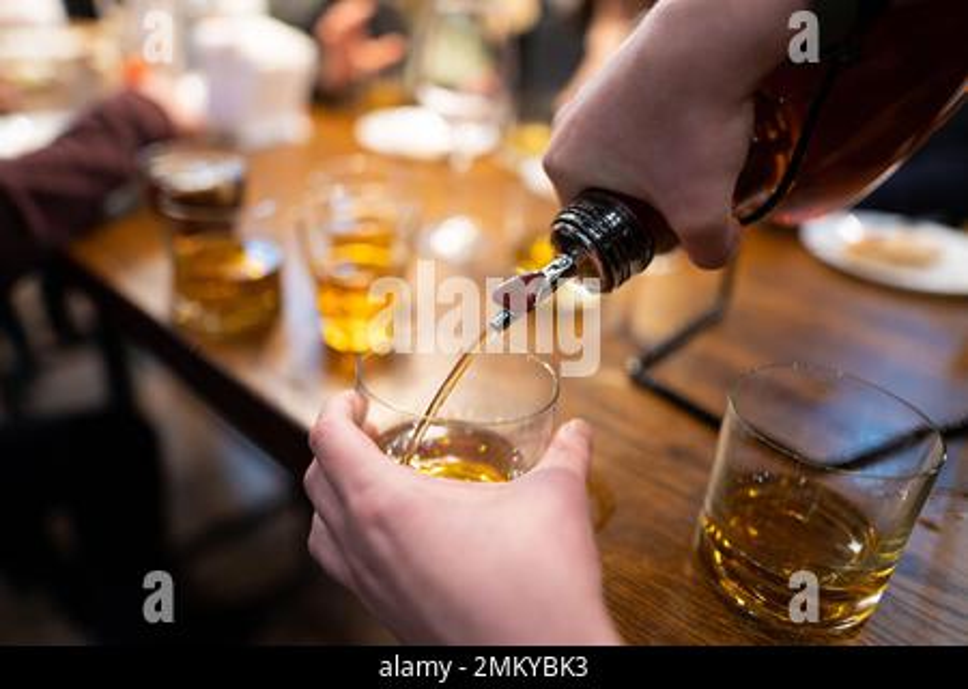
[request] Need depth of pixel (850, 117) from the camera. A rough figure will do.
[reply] 44 centimeters
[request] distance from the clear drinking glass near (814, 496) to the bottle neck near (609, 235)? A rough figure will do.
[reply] 12 centimeters
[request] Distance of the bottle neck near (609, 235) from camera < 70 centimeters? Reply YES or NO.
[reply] YES
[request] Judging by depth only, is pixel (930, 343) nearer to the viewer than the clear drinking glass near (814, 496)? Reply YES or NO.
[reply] NO
